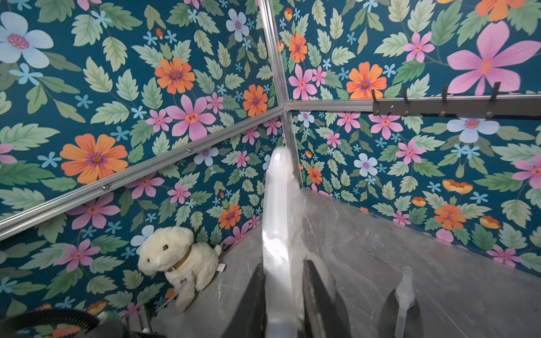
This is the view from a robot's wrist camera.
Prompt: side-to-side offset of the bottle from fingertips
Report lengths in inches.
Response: right by 7.7

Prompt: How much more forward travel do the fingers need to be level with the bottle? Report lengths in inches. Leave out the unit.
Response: 4.3

